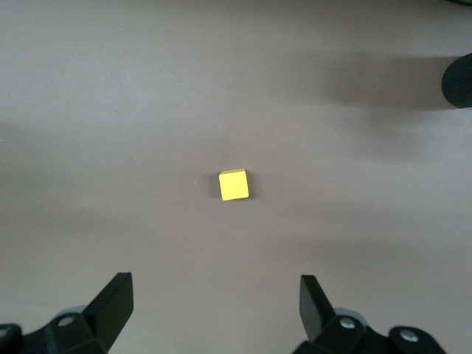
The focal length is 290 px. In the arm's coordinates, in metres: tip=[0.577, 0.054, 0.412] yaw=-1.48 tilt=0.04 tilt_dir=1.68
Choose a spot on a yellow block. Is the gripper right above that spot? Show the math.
Yellow block: at (233, 181)
Spot straight below the gripper: (238, 187)
Gap right in the picture ~ -0.010 m
Gap up in the picture ~ 0.013 m
Picture right, in the arm's axes = (cos(yaw), sin(yaw)) = (cos(-1.48), sin(-1.48)) = (0.091, -0.996)
Picture up, in the arm's axes = (-sin(yaw), cos(yaw)) = (0.996, 0.091)
Move = gap right * picture right + gap up * picture up = -0.010 * (0.091, -0.996) + 0.013 * (0.996, 0.091) = (0.012, 0.011) m
New position = tip + move = (0.577, 0.054) + (0.012, 0.011) = (0.589, 0.065) m
Length of the move = sqrt(0.012**2 + 0.011**2) = 0.016 m
Lined up (within 0.02 m)? 0.016 < 0.02, so yes
